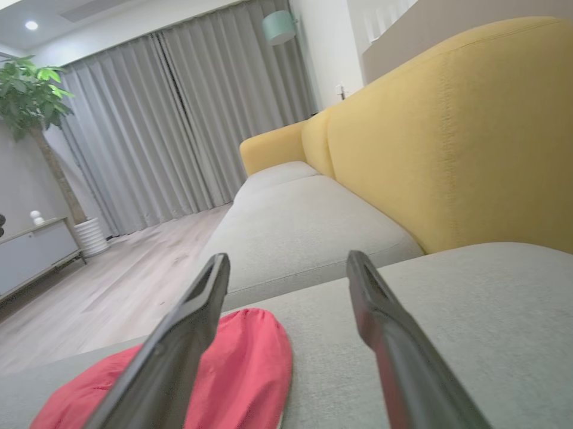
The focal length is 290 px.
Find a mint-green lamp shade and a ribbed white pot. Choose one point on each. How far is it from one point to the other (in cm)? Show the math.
Mint-green lamp shade: at (280, 27), depth ≈ 272.7 cm
Ribbed white pot: at (92, 236), depth ≈ 304.9 cm
Difference in the image plane ≈ 278.0 cm
Depth difference = 304.9 - 272.7 = 32.2 cm
Straight-line distance = sqrt(difference in the image plane^2 + depth difference^2) = sqrt(278.0^2 + 32.2^2) = 279.9 cm
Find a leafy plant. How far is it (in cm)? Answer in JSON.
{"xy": [21, 96], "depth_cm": 254.5}
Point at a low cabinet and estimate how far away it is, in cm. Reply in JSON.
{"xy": [21, 254], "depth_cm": 216.5}
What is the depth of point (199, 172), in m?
3.659
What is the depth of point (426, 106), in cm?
51.6
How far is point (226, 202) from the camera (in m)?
3.761
